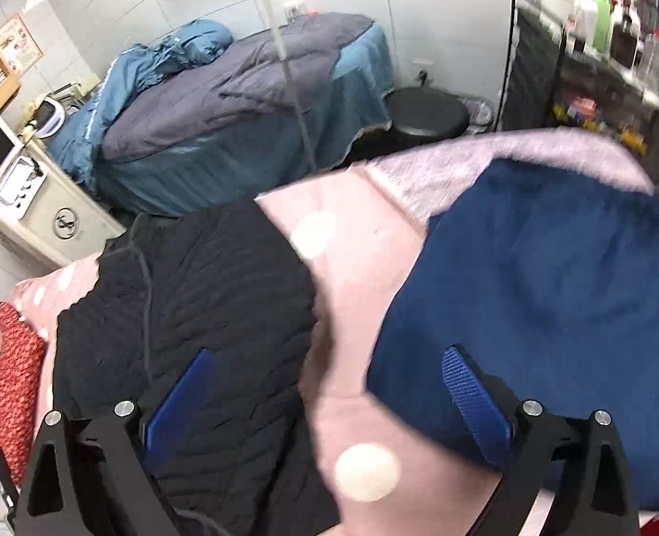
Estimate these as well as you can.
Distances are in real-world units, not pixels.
The vector from the spot at pixel (485, 63) to the spot at pixel (124, 472) has a length of 1.423 meters.
Depth-wise, of the spot at pixel (159, 124) and the spot at pixel (184, 57), the nearer is the spot at pixel (159, 124).
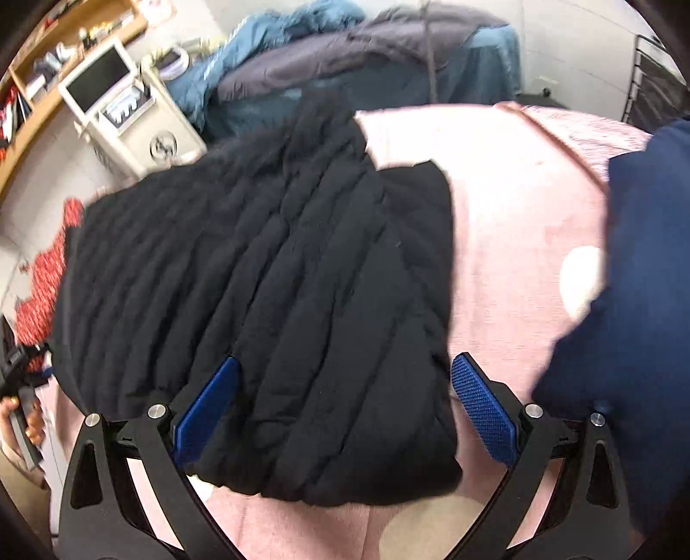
The vector from the spot at pixel (390, 438) to the spot at pixel (232, 440) has a length of 0.072 meters.
Depth-wise, of the spot at pixel (466, 222) and the spot at pixel (276, 377), the nearer is the spot at pixel (276, 377).
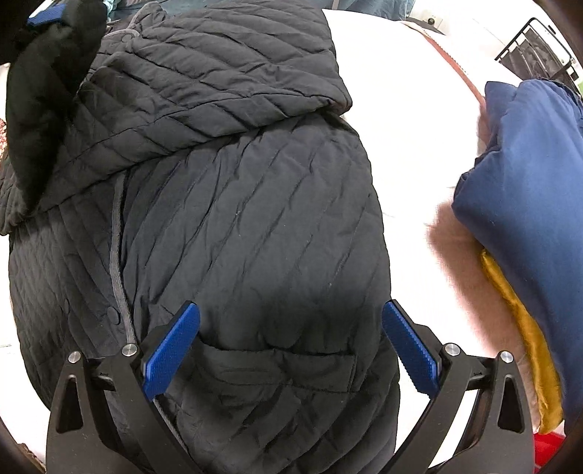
The vector from the spot at pixel (380, 94) to the spot at pixel (238, 77) has a length of 0.146 meters.
Depth-wise, of the spot at pixel (380, 94) and the spot at pixel (232, 89), the nearer is the spot at pixel (232, 89).
